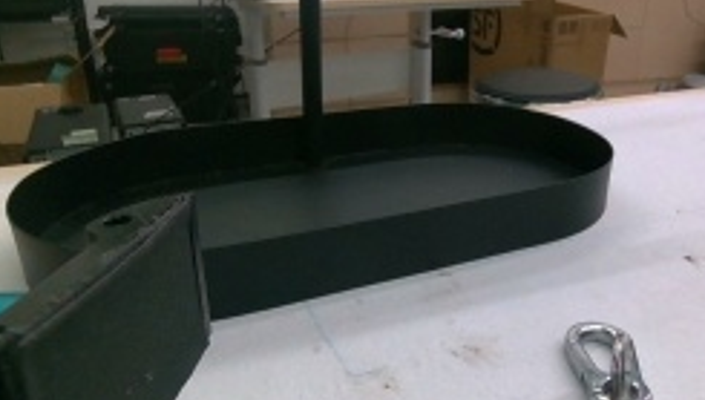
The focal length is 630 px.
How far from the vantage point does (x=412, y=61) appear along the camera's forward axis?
82.99 inches

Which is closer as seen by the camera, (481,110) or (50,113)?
(481,110)

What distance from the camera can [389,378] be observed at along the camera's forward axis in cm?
20.7

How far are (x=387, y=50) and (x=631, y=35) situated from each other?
1.597 meters

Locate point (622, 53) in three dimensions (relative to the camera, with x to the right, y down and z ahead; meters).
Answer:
(1.369, -0.745, 2.993)

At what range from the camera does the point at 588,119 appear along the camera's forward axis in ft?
1.600

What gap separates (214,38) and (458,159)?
2.453m

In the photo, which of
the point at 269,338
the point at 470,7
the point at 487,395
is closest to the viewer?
the point at 487,395

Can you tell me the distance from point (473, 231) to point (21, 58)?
114.98 inches

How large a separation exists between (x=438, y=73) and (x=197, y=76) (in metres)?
1.035

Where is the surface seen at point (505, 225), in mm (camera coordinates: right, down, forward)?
(69, 12, 276)

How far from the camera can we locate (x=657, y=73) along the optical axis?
10.194 ft

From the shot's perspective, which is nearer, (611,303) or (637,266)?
(611,303)

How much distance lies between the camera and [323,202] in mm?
342

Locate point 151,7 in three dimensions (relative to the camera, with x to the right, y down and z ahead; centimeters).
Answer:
(-81.0, -79.0, 266.9)

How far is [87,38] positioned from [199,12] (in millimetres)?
448

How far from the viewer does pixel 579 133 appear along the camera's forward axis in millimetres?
362

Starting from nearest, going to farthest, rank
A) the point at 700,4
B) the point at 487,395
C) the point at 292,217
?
the point at 487,395 → the point at 292,217 → the point at 700,4

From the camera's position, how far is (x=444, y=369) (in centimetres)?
20.9

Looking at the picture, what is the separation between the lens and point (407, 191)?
353 mm

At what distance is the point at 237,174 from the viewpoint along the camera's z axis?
0.375m

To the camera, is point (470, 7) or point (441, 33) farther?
point (441, 33)

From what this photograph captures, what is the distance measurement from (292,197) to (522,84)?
4.007 feet
